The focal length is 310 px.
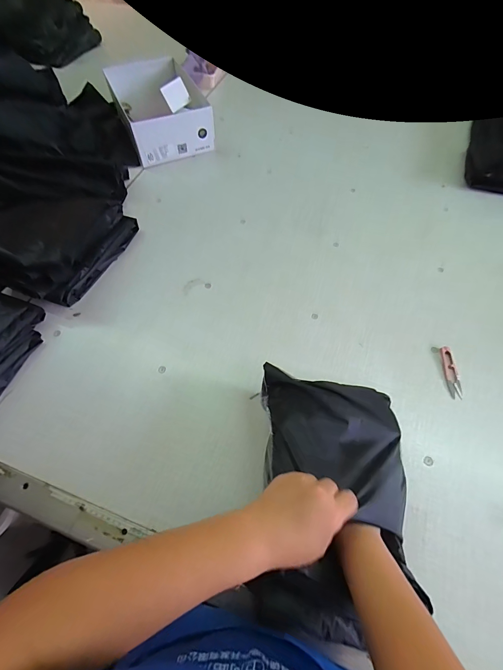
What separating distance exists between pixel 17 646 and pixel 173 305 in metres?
0.533

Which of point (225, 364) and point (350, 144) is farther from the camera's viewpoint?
point (350, 144)

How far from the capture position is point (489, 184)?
85.8cm

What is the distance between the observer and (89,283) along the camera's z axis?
2.325 feet

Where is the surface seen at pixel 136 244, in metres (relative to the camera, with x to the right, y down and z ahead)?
(-0.282, -0.224, 0.762)

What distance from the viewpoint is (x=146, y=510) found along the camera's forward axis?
47.8cm

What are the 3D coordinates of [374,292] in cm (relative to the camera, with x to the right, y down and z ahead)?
(27.4, -9.5, 68.9)

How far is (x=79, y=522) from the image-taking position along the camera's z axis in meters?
0.466

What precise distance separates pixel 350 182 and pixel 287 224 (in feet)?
0.845

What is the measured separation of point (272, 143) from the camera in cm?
101.1

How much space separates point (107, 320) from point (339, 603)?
60.2 centimetres

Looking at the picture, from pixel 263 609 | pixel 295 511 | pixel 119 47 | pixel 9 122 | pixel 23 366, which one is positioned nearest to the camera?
pixel 295 511

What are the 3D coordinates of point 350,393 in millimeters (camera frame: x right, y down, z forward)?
(167, 98, 520)

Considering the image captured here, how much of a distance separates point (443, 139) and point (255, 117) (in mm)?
632

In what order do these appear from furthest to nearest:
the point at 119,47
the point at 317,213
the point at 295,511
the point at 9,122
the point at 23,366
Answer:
the point at 119,47, the point at 9,122, the point at 317,213, the point at 23,366, the point at 295,511

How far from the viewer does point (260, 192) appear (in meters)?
0.874

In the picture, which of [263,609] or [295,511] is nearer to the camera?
[295,511]

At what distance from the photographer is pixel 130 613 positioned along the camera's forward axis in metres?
0.250

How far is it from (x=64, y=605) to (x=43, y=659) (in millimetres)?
28

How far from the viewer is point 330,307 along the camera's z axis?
67.1cm

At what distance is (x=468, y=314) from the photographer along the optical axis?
0.666m

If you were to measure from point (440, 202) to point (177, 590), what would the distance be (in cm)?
100.6
